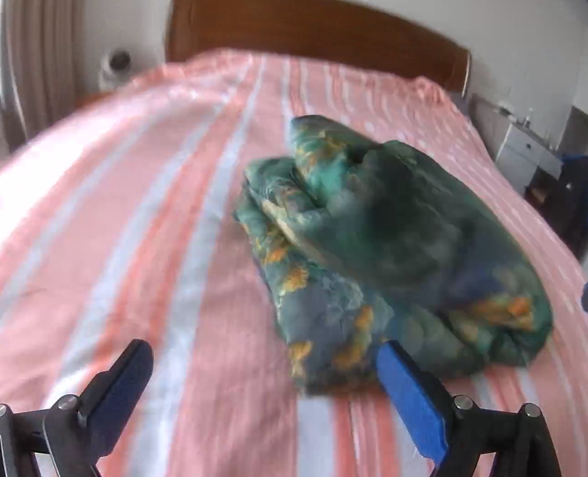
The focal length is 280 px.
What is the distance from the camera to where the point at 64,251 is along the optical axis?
235 mm

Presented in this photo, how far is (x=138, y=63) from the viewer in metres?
1.760

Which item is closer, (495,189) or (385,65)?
(495,189)

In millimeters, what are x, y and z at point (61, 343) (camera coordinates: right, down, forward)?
(-184, 80, 161)

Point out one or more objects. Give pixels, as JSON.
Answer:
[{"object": "white nightstand", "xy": [527, 152]}]

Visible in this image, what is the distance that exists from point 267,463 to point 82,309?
7.62 inches

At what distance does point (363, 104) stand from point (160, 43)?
5.492ft

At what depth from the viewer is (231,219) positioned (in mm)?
332

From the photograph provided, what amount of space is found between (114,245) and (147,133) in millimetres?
382

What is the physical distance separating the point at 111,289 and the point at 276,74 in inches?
55.22

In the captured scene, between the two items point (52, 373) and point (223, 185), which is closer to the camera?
point (52, 373)

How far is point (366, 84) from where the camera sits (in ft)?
4.742

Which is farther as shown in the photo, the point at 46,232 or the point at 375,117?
the point at 375,117

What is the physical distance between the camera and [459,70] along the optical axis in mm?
1622

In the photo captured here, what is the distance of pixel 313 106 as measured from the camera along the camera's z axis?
0.993 meters

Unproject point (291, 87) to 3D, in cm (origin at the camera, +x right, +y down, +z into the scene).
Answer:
(0.4, -72.4, 123.1)

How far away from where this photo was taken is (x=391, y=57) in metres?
1.592

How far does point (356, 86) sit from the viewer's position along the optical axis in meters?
1.399
